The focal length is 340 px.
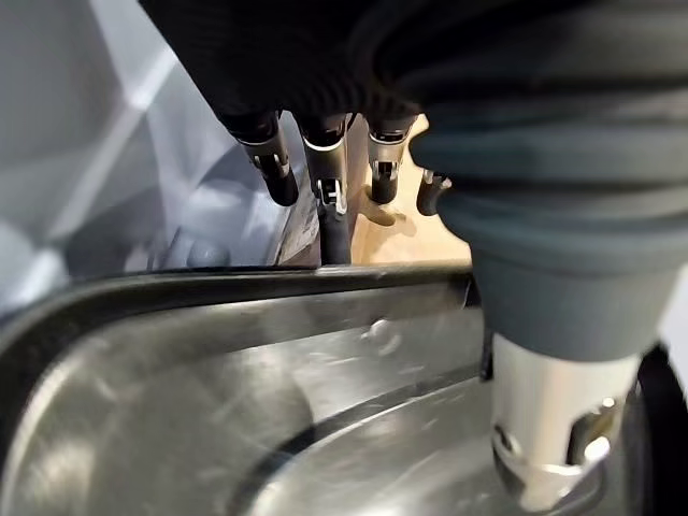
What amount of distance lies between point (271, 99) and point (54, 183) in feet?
0.333

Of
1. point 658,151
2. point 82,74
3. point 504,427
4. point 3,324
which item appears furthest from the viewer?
point 82,74

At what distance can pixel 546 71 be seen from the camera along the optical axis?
0.042m

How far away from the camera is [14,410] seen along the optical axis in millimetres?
91

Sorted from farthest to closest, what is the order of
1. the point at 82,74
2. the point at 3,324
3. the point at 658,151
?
the point at 82,74 → the point at 3,324 → the point at 658,151

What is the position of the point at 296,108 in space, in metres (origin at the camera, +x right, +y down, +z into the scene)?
(-0.014, -0.042, 0.082)

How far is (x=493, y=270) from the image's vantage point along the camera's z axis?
59 mm

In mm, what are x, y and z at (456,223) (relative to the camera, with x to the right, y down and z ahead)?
(19, -10, 60)

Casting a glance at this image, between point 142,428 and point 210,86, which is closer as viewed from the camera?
point 210,86

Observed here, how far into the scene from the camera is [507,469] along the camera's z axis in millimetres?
78

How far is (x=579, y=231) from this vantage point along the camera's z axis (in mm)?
48

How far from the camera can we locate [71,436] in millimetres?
99

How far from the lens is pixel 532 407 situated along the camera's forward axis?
6.7 cm

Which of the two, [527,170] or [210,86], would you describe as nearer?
[527,170]

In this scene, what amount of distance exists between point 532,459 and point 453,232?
0.053m

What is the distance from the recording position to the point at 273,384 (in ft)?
0.379

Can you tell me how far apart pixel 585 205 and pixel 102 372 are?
0.131 metres

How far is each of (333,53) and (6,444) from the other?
0.414 ft

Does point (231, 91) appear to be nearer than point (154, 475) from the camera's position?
Yes

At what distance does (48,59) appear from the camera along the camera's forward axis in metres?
0.110

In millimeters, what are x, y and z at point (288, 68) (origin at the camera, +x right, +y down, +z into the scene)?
(-13, -43, 69)

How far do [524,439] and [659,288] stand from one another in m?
0.040
